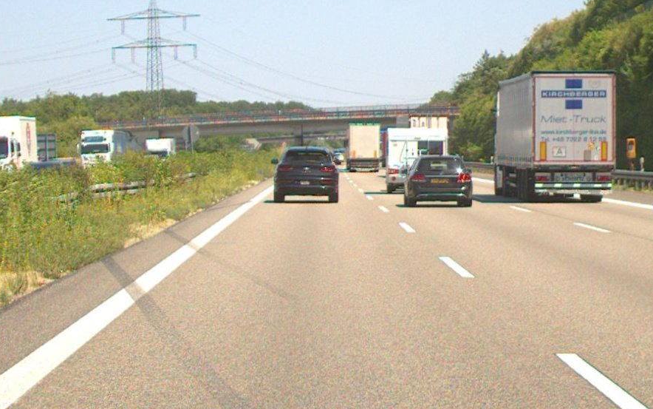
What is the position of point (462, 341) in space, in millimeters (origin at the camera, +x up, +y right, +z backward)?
(-1092, 1094, -20366)

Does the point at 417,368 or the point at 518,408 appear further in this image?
the point at 417,368

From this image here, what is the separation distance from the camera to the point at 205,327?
71.5ft

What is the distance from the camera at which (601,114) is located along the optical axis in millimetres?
76432

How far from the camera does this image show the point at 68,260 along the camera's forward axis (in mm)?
30397

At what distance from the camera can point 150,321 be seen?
74.3 ft

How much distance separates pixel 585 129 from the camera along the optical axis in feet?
251

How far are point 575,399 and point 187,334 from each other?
223 inches

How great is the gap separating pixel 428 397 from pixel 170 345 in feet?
14.2

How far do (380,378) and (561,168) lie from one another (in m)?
59.8

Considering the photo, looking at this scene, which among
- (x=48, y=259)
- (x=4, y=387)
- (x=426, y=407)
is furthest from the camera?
(x=48, y=259)

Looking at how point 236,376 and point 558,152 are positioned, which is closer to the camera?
point 236,376

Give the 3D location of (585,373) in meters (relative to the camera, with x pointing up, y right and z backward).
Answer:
(-1.16, 1.79, -17.55)

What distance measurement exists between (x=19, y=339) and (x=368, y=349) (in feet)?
9.57

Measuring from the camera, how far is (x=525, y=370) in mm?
17730

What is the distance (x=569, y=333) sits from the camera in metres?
21.3

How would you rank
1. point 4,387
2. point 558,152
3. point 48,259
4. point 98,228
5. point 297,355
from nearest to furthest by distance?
1. point 4,387
2. point 297,355
3. point 48,259
4. point 98,228
5. point 558,152

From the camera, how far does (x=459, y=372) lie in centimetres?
1755

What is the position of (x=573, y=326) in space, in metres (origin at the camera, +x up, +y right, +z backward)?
(-1.05, 2.15, -22.04)

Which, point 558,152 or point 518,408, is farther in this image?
point 558,152

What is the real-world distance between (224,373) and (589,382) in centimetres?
250

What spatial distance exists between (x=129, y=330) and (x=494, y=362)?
4417mm

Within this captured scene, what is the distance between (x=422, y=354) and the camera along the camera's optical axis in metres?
19.1
